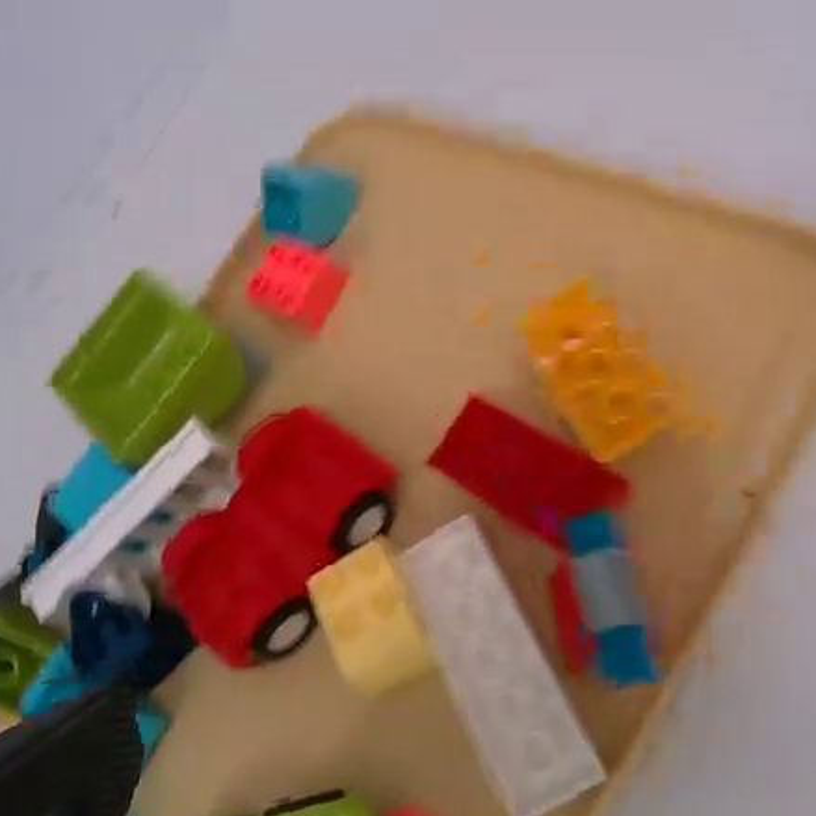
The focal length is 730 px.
nearer of the flat red block located at x=525, y=465 and the small red block located at x=302, y=283: the flat red block
est. length of the pale yellow block located at x=368, y=616: 5 centimetres
grip width for the light blue block located at x=309, y=203: 4 centimetres
the small red block located at x=302, y=283 to the long white block located at x=502, y=670 straight line: 19 centimetres
